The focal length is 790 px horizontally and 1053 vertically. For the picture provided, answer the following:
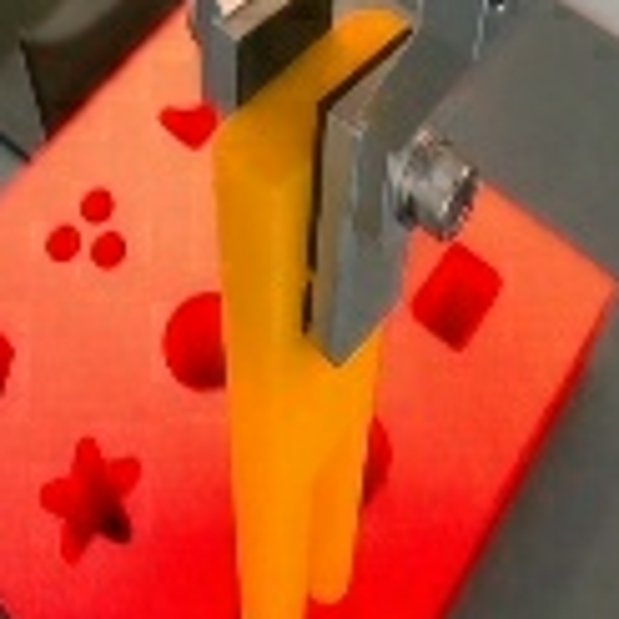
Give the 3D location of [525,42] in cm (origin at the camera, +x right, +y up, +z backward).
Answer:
(12.1, 11.2, -46.8)

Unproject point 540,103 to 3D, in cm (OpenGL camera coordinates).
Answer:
(12.4, 8.2, -44.6)

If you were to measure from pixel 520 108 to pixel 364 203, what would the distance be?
35.3cm

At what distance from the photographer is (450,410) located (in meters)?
0.30

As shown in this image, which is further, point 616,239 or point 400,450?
point 616,239

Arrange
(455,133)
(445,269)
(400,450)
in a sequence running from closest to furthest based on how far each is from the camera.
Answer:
1. (400,450)
2. (445,269)
3. (455,133)

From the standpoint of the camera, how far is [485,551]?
326mm

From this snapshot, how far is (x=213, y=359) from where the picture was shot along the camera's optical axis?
0.35m

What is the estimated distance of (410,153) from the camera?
11.2 cm

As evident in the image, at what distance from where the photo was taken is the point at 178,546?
0.896 ft

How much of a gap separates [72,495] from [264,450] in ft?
0.50

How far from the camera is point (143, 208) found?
1.124 feet

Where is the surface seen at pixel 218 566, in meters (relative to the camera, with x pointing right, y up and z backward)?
(-0.032, -0.068, -0.271)

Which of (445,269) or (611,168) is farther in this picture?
(611,168)

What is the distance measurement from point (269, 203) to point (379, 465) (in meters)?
0.20

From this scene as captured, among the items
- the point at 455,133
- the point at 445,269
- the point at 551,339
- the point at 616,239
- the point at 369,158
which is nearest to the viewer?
the point at 369,158

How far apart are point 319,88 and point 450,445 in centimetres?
18.4

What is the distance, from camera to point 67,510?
0.952 ft

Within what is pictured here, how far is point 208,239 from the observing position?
33.5 cm

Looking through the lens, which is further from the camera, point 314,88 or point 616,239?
point 616,239

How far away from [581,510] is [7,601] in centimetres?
23.3

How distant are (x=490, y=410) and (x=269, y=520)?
0.474 feet

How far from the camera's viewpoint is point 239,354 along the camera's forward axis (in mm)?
147
